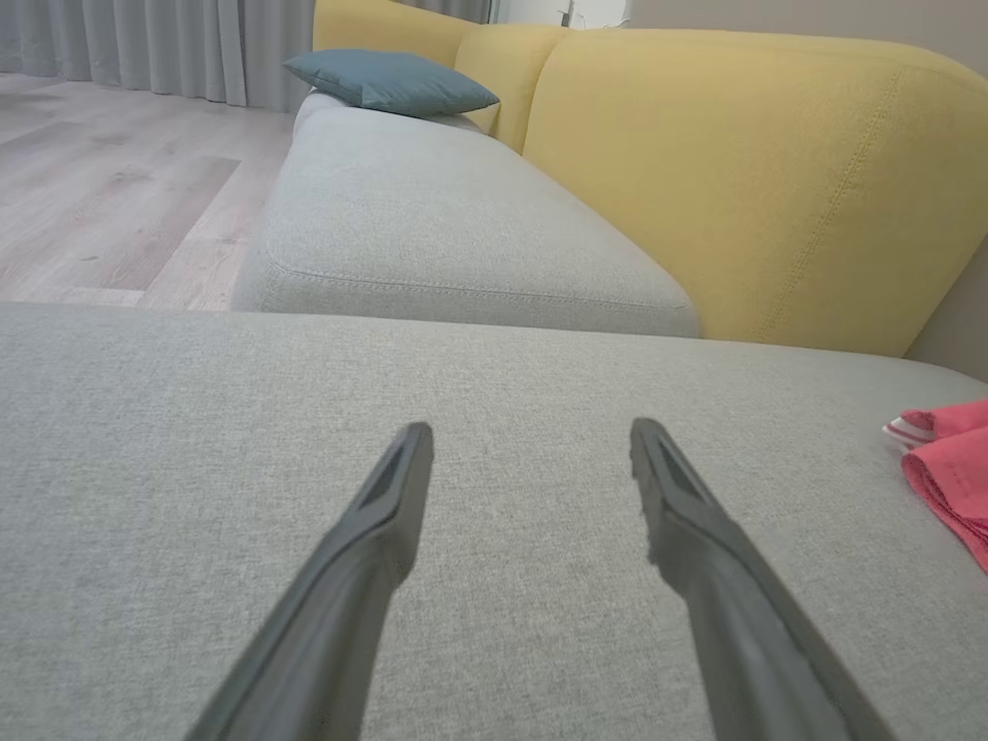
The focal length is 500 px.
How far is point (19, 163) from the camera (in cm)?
144.5
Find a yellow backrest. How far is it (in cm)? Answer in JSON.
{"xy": [796, 161], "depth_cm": 58.7}
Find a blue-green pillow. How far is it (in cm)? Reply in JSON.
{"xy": [397, 83], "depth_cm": 139.8}
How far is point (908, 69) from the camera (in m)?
0.519
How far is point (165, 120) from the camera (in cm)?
226.0
